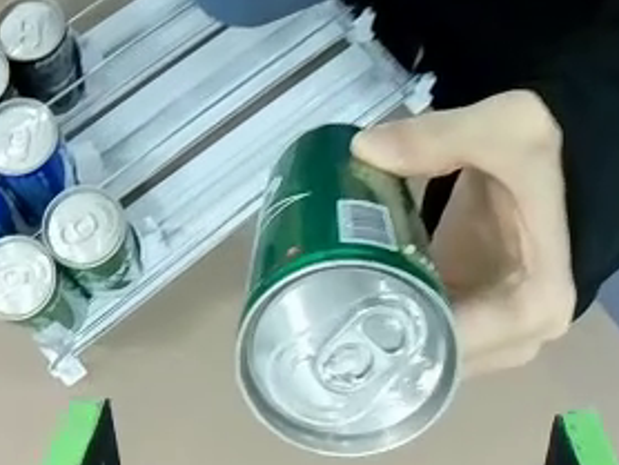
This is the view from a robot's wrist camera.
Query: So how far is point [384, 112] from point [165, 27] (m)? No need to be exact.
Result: 0.20 meters
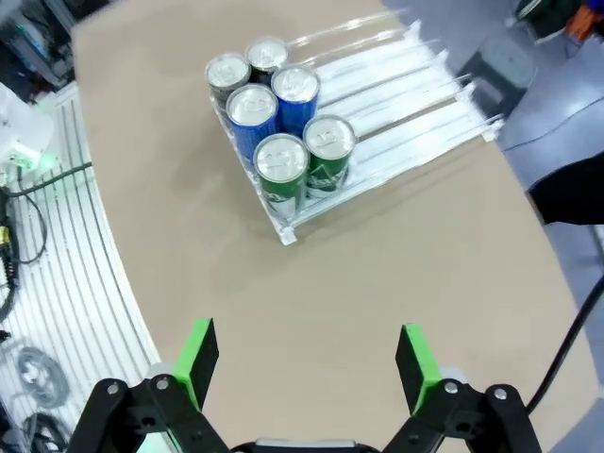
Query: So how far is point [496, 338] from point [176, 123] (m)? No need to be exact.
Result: 0.58 meters
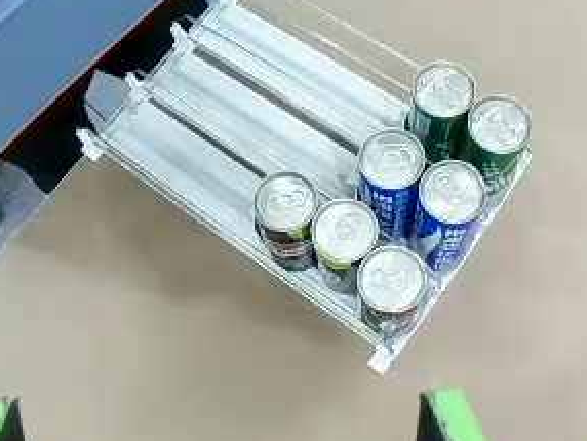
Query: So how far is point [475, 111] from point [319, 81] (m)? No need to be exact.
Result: 0.22 meters
